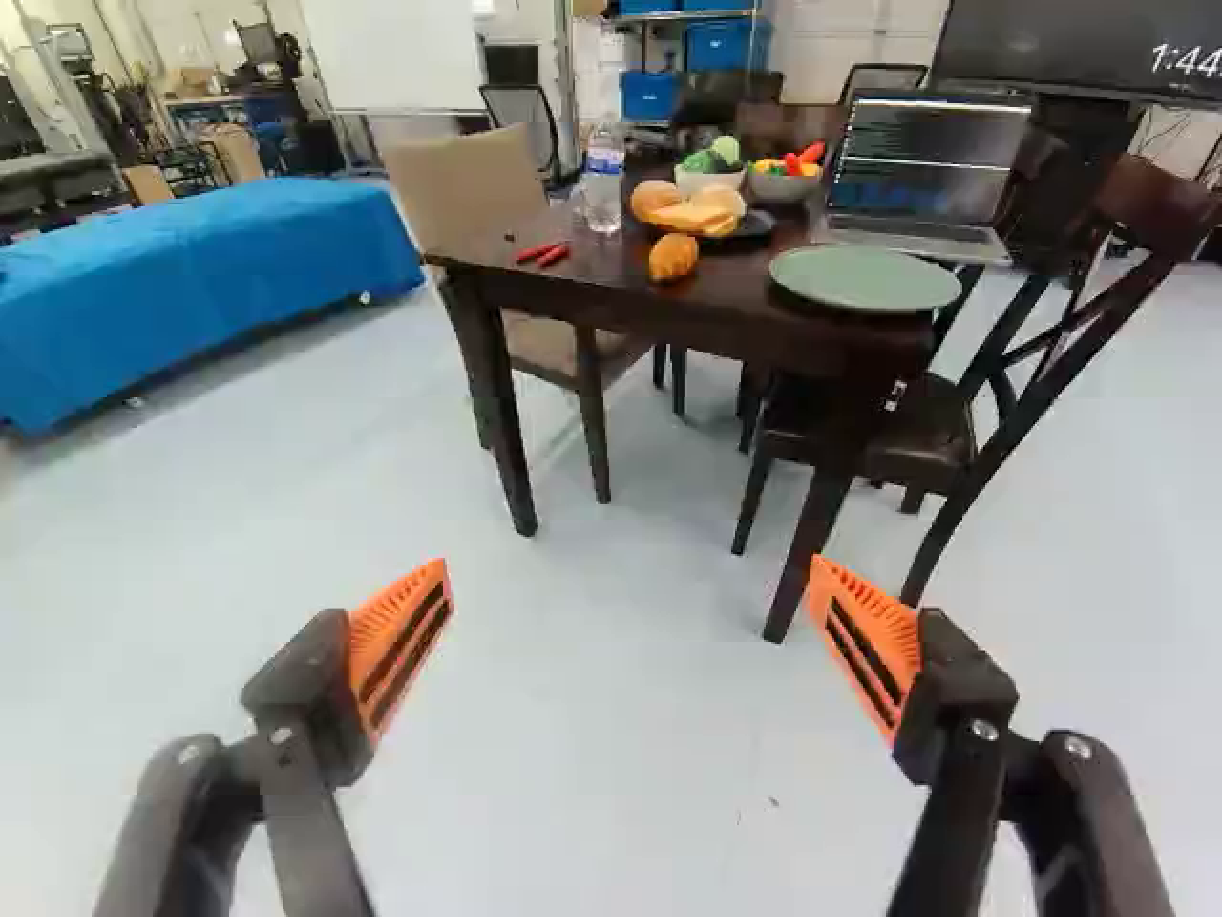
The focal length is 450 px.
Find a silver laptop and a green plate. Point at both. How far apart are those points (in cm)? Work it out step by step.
Silver laptop: pixel (927, 157), depth ≈ 79.8 cm
Green plate: pixel (860, 277), depth ≈ 63.5 cm
Gap in the image plane ≈ 36.1 cm
Depth gap = 79.8 - 63.5 = 16.3 cm
Distance = sqrt(gap in the image plane^2 + depth gap^2) = sqrt(36.1^2 + 16.3^2) = 39.6 cm
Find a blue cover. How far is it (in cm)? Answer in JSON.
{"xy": [111, 297], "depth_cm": 146.4}
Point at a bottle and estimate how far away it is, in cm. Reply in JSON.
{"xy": [604, 151], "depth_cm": 76.6}
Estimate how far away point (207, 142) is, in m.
4.846
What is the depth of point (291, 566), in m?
1.127
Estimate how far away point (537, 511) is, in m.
1.251
